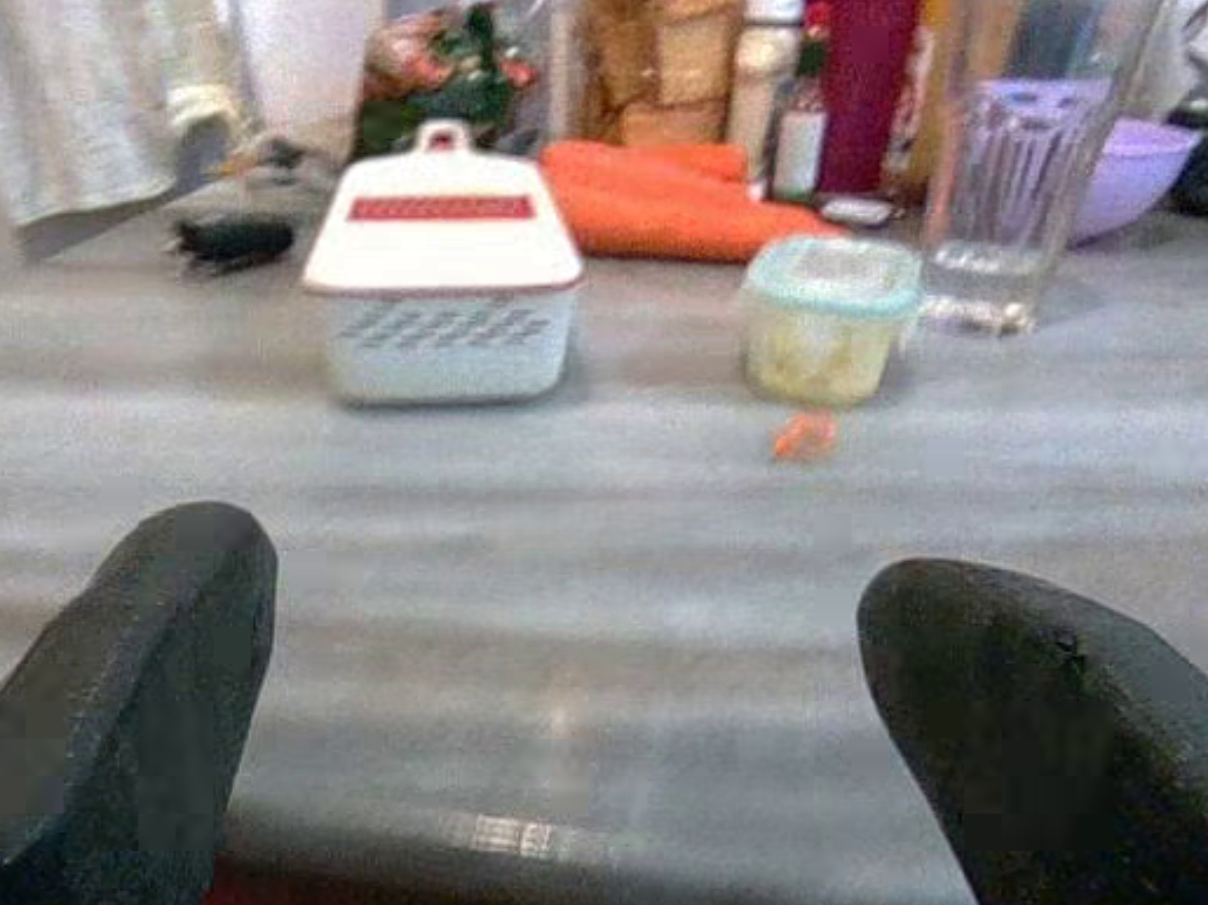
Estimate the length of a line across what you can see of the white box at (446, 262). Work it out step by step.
Physical size: about 10.1 cm
Opposite edges: (306, 262), (582, 262)
Apparent size = 582 - 306 = 276 px
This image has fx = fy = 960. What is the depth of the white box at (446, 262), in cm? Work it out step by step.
Depth = focal length * physical size / apparent size = 960 * 10.1 / 276 = 35.1 cm
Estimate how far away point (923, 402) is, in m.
0.367
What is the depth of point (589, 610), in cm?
25.3
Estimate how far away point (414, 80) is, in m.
0.593
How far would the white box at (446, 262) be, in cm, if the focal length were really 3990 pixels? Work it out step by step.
Depth = focal length * physical size / apparent size = 3990 * 10.1 / 276 = 146.0 cm
